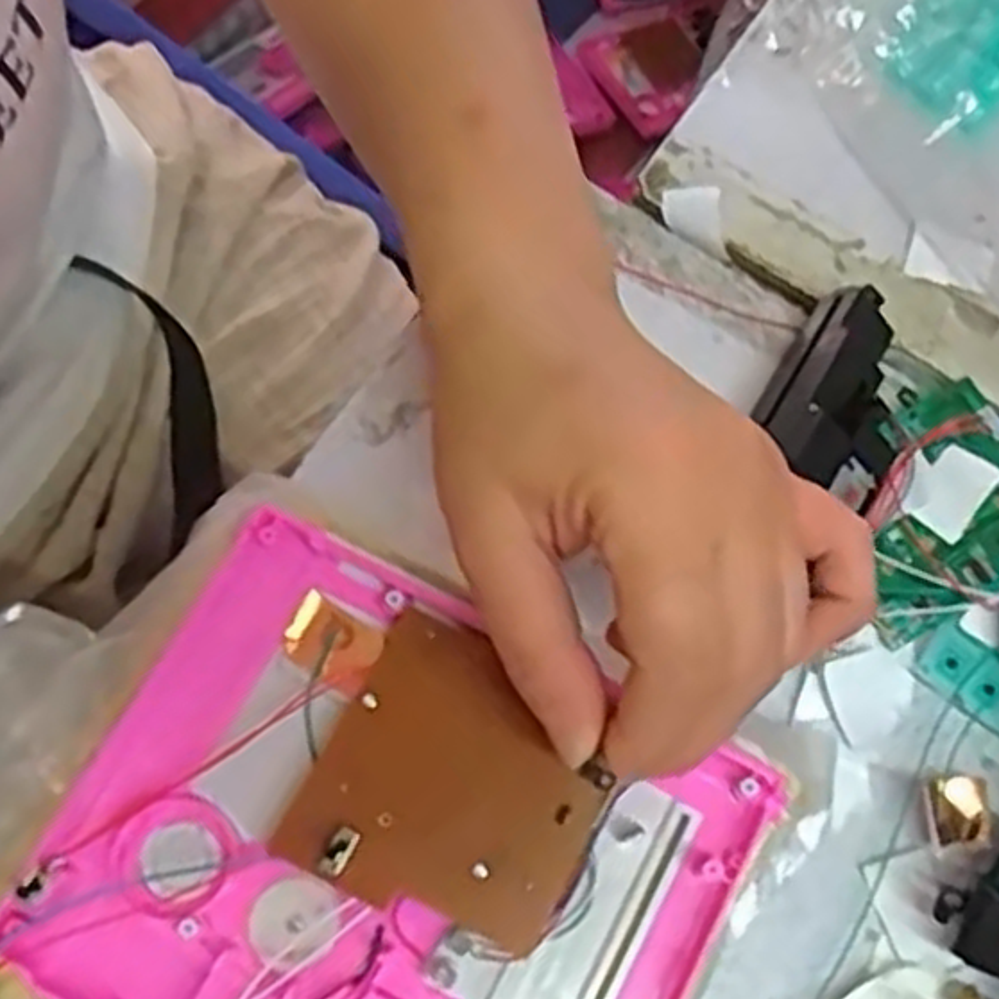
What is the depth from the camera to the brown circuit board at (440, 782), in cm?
31.1
